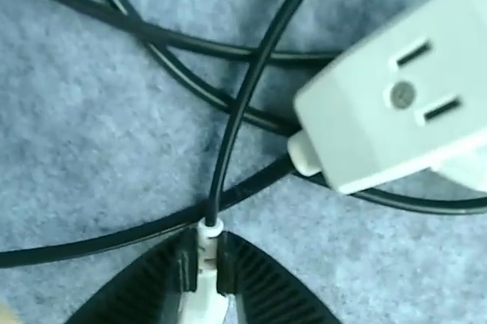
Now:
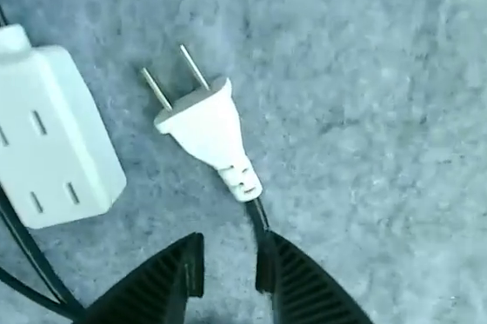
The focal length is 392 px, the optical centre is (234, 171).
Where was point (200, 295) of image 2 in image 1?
on the gripper
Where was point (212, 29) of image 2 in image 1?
out of view
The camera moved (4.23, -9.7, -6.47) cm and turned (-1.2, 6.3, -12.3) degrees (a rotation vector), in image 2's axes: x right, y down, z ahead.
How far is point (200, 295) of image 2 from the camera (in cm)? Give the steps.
Same point in image 1: it moves with the camera, so can't triangulate
Estimated depth: about 12.0 cm
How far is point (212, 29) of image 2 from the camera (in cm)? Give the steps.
Same point in image 1: out of view, so can't triangulate
Estimated depth: about 11.2 cm
